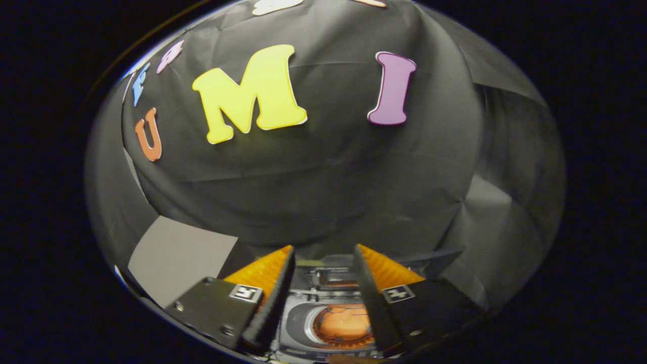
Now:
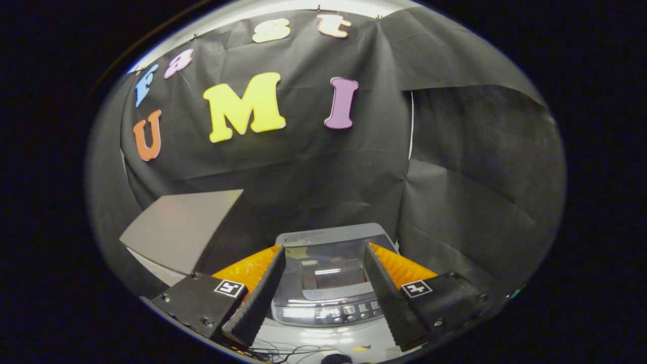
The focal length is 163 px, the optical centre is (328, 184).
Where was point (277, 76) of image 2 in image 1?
[289, 48]
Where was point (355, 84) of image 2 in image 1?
[411, 64]
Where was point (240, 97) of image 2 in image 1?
[238, 82]
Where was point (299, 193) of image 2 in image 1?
[329, 205]
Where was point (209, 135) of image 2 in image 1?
[206, 135]
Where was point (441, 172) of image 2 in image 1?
[504, 201]
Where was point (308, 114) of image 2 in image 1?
[343, 102]
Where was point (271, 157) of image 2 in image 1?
[290, 163]
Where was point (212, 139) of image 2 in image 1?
[210, 140]
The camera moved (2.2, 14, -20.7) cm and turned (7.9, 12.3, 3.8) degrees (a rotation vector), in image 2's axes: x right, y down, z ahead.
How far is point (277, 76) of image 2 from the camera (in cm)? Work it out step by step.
Same point in image 1: (289, 48)
Lens distortion: too large to triangulate
Depth: about 49.4 cm
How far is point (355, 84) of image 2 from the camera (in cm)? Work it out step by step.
Same point in image 1: (411, 64)
Lens distortion: too large to triangulate
Depth: about 61.2 cm
